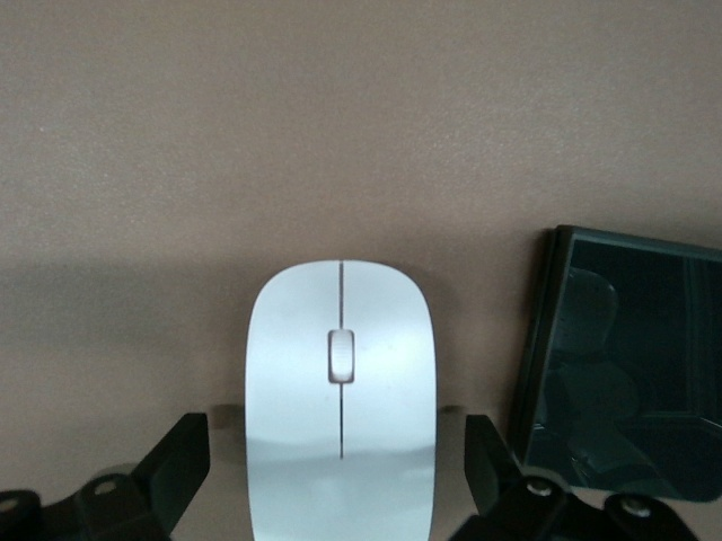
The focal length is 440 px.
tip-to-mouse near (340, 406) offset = 0.003 meters right, then 0.028 meters up, then 0.037 meters back
